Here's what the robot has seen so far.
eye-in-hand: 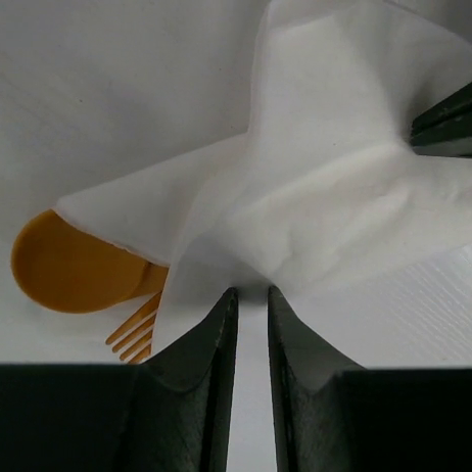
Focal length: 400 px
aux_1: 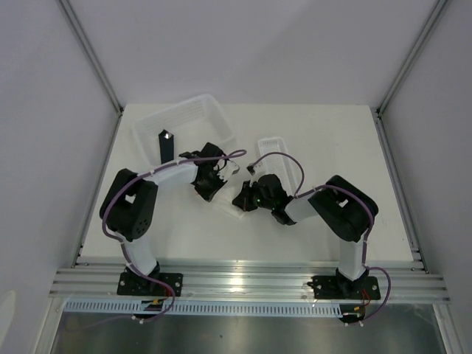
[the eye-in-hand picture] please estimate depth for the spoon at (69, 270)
Roughly 15.6 cm.
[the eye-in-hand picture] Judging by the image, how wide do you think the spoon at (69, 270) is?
About 4.8 cm across.
